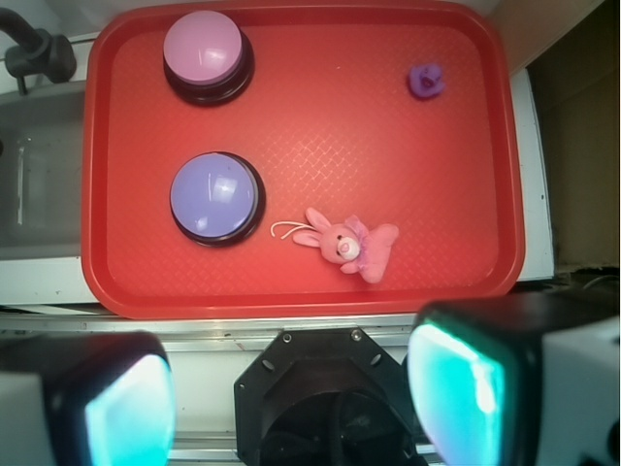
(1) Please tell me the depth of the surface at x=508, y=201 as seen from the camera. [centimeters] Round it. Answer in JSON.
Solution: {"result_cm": 29}
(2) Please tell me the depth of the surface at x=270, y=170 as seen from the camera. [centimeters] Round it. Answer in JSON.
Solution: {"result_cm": 30}
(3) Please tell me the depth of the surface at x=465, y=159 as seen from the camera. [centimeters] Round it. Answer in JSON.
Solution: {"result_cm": 30}
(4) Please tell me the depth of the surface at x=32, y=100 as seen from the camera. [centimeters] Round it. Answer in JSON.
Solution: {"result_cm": 31}
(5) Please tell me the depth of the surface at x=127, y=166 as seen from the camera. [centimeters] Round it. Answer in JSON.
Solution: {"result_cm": 30}
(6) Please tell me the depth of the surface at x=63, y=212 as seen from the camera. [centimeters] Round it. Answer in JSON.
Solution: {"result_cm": 31}
